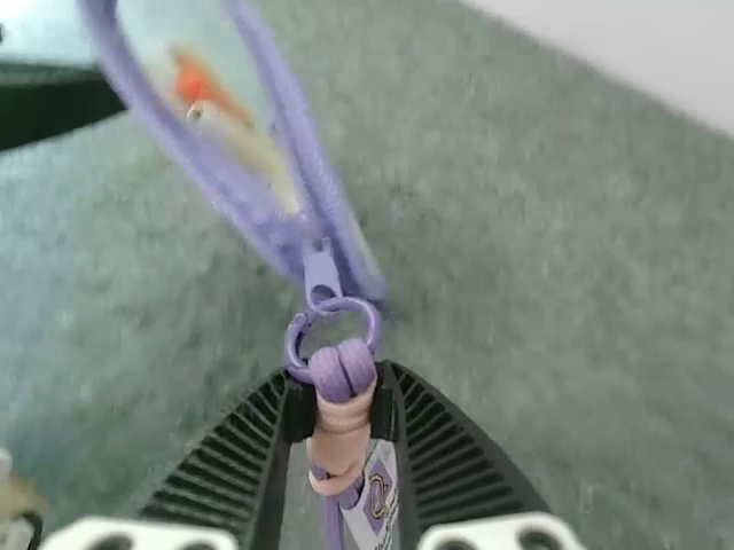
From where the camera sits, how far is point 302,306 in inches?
12.32

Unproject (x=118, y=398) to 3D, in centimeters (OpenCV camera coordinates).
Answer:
(-14.2, 6.7, 28.5)

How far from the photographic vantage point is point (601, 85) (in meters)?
0.409

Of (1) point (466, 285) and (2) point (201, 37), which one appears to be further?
(2) point (201, 37)

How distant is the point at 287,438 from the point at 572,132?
35.0 centimetres

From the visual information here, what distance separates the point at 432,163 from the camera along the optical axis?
0.366m

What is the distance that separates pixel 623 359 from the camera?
31.1cm

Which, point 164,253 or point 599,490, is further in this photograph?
point 164,253

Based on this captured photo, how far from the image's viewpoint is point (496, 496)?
8.4 centimetres

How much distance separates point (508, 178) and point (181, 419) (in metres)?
0.260

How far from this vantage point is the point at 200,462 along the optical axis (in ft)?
0.292

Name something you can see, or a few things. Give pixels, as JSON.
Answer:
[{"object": "slider", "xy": [322, 274]}]

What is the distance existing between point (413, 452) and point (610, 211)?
31.2 cm

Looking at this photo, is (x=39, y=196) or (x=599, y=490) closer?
(x=599, y=490)

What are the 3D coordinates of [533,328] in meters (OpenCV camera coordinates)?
(0.095, 0.032, 0.316)

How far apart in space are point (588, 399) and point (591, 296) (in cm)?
6.6

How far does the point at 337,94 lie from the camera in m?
0.389

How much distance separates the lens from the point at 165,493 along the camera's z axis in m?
0.081
